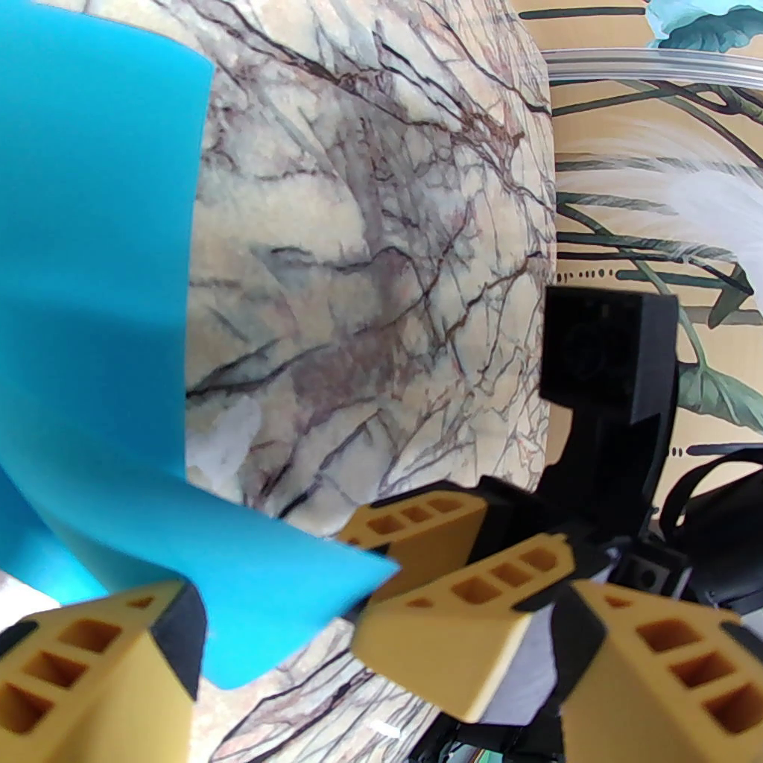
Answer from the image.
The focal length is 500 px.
Checking: how far is the loosely curved paper located at x=74, y=118 from my camera right now (m)? Answer: Around 0.092m
sideways offset the loosely curved paper located at x=74, y=118 vs gripper
(in m) Answer: Left: 0.067m
Vertically, in the gripper's view, how far is the loosely curved paper located at x=74, y=118 from the jaws' center line (m)? Answer: Up: 0.095m
